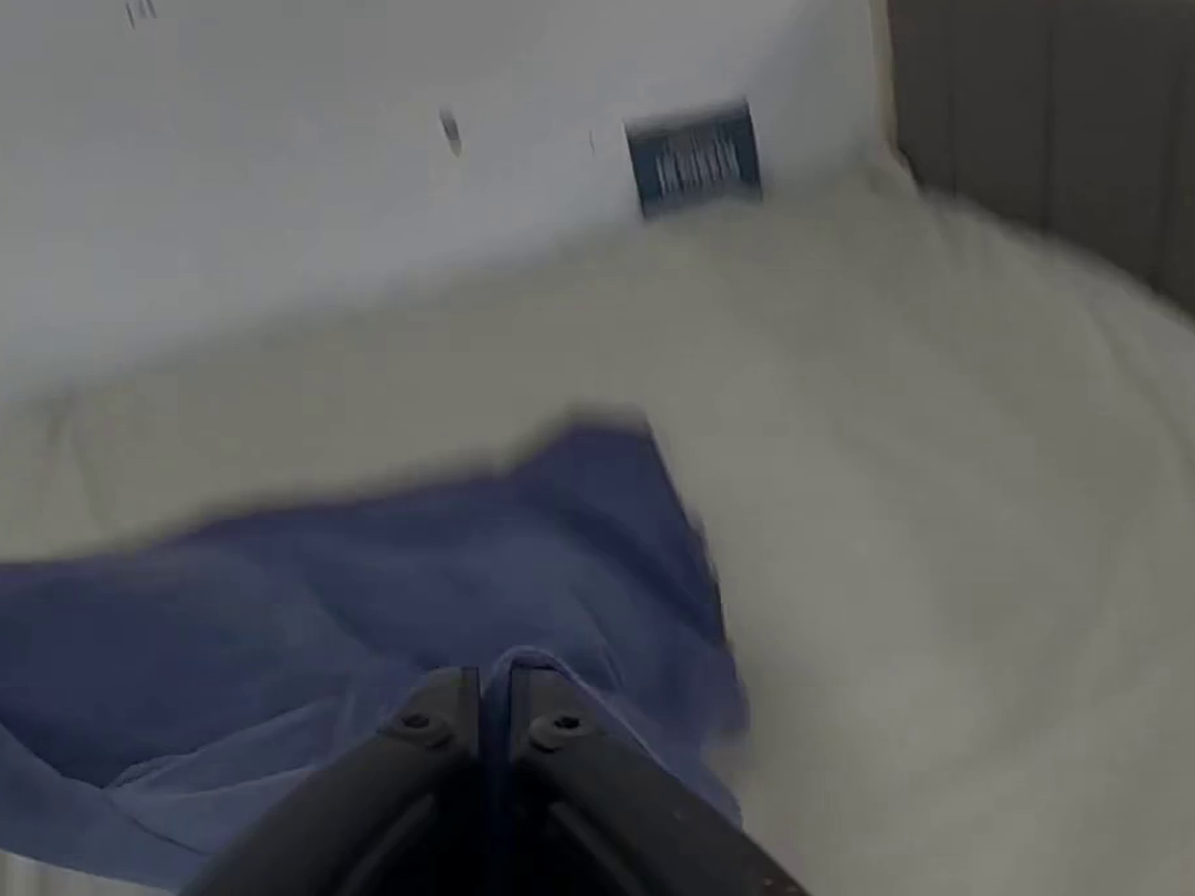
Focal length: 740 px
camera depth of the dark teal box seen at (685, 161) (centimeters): 96.7
